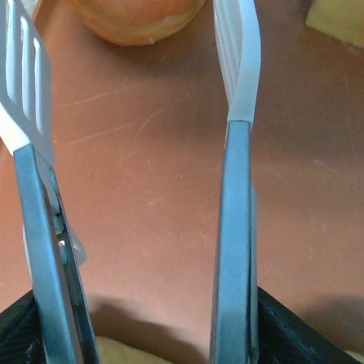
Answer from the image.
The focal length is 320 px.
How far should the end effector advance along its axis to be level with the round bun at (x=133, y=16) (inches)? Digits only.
4.9
